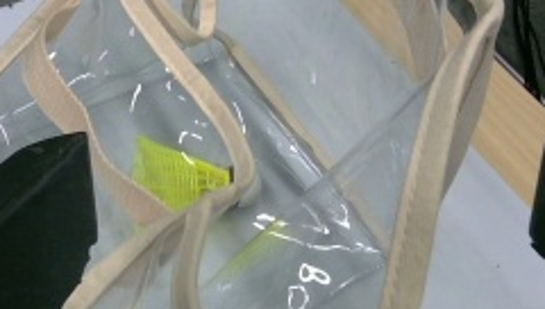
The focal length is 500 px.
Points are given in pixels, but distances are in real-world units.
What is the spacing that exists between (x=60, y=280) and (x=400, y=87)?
34.6cm

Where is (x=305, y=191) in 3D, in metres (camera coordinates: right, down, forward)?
(0.022, 0.025, 0.334)

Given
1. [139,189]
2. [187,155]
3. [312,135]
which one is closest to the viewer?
[139,189]

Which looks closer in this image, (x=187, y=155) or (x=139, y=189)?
(x=139, y=189)

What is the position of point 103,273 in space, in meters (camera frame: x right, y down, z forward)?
(-0.062, 0.044, 0.184)

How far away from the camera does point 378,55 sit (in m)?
0.402

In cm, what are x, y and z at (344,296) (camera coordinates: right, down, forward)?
(4.4, 8.7, 30.9)

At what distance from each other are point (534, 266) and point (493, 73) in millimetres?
179

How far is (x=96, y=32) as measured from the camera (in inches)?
10.50

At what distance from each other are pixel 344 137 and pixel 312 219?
67mm

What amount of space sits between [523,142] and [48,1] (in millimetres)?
358

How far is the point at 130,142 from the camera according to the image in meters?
0.347

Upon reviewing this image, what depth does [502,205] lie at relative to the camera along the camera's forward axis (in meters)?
0.345

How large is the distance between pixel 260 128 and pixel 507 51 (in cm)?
111.4

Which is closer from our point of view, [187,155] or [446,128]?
[446,128]

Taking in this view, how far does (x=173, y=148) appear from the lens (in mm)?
346

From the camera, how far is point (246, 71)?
0.381 metres

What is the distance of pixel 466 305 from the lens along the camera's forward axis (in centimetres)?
31.2

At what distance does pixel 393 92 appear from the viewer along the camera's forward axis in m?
0.384

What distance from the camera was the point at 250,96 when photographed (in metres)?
0.372

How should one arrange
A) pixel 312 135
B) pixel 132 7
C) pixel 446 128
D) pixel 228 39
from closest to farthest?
pixel 446 128, pixel 132 7, pixel 312 135, pixel 228 39

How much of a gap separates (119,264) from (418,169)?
0.111 m

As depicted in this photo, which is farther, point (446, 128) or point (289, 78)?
point (289, 78)
